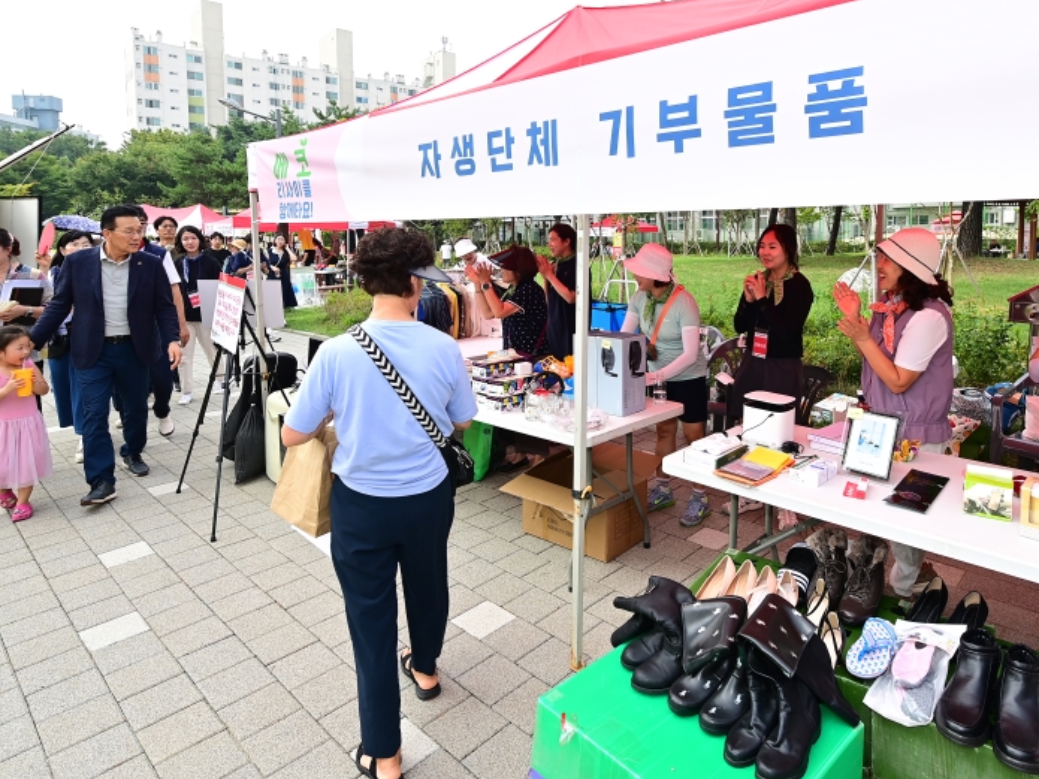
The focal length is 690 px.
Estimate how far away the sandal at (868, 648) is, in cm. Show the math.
Edge pixels: (890, 622), (856, 677)
True size across the line of sight ≈ 17.9 cm
Apparent size = √((890 - 856)² + (677 - 622)²) = 65 px
Distance from the camera = focal length × true size / apparent size = 690 × 17.9 / 65 = 190.0 cm
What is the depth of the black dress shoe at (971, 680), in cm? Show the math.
Edge pixels: (978, 627), (958, 744)
True size across the line of sight ≈ 29.7 cm
Apparent size = √((978 - 958)² + (744 - 627)²) = 119 px
Distance from the camera = focal length × true size / apparent size = 690 × 29.7 / 119 = 172.2 cm
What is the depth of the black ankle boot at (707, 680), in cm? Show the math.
Edge pixels: (733, 651), (677, 715)
True size across the line of sight ≈ 21.9 cm
Apparent size = √((733 - 677)² + (715 - 651)²) = 85 px
Distance from the camera = focal length × true size / apparent size = 690 × 21.9 / 85 = 177.8 cm
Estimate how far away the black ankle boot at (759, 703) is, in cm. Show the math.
Edge pixels: (760, 652), (732, 766)
True size across the line of sight ≈ 28.2 cm
Apparent size = √((760 - 732)² + (766 - 652)²) = 117 px
Distance from the camera = focal length × true size / apparent size = 690 × 28.2 / 117 = 166.3 cm
